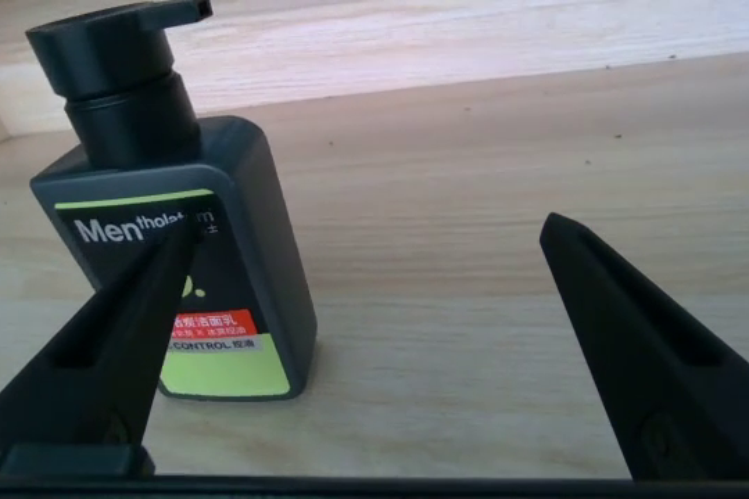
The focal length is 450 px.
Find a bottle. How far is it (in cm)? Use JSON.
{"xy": [162, 167], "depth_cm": 12.0}
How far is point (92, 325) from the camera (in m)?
0.085
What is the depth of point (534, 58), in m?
0.401
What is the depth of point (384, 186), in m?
0.286
